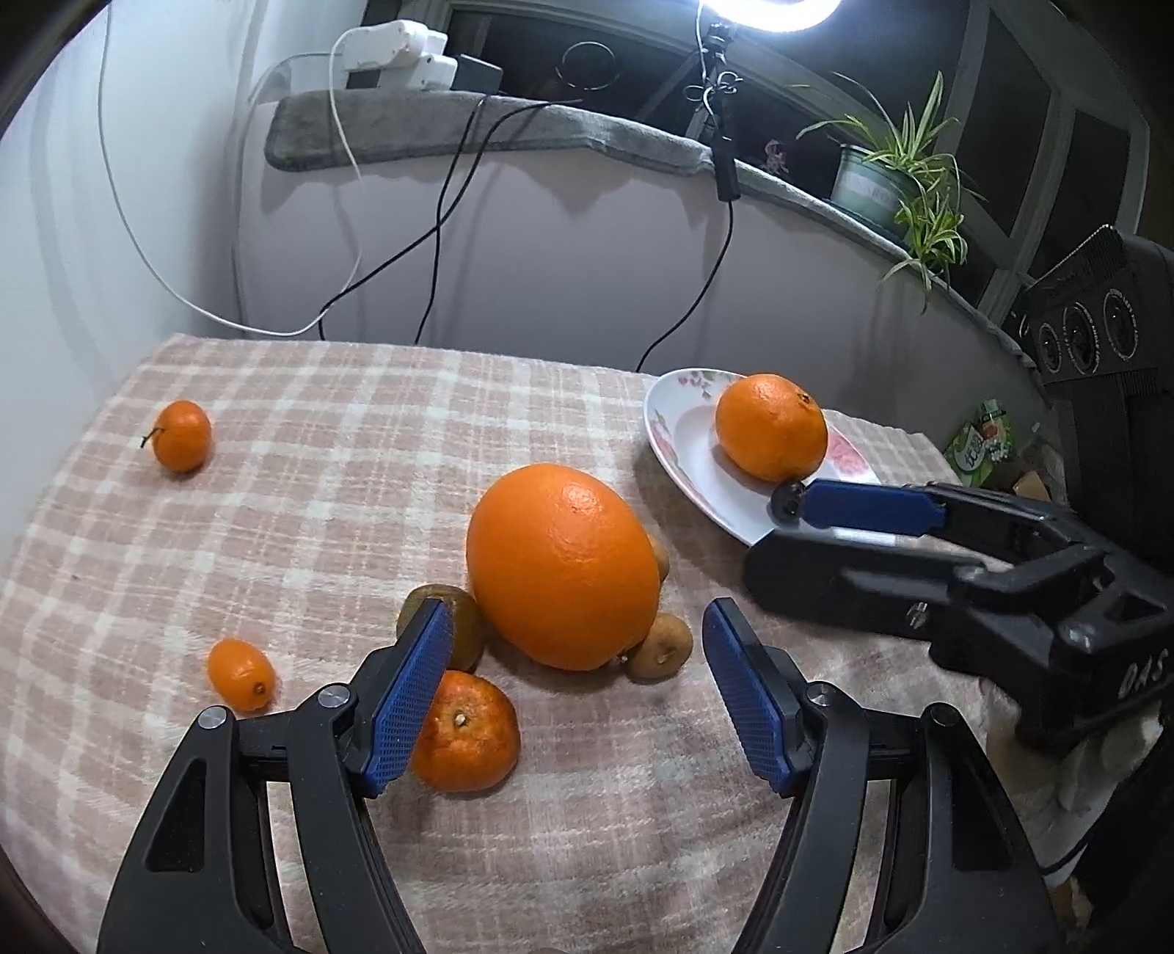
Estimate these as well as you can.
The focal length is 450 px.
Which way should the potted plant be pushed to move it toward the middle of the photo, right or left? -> left
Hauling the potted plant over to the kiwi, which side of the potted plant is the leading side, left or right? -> left
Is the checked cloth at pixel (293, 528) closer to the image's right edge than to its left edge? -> no
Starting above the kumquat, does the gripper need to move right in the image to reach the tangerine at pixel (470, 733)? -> yes
